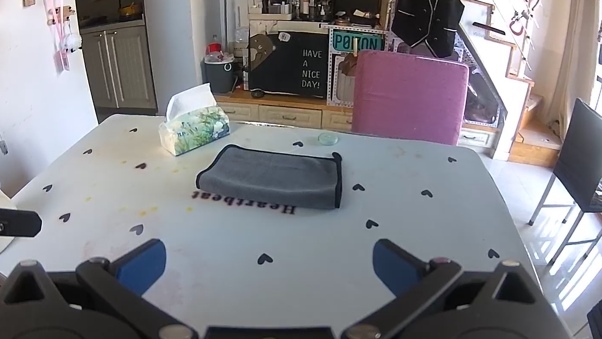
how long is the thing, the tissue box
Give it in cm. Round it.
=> I'd say 19 centimeters.
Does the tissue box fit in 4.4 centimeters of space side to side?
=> nope
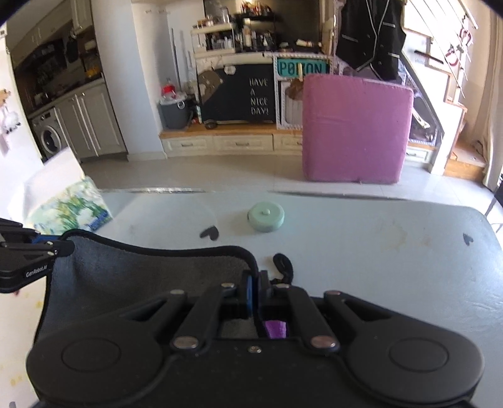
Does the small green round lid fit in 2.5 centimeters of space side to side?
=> nope
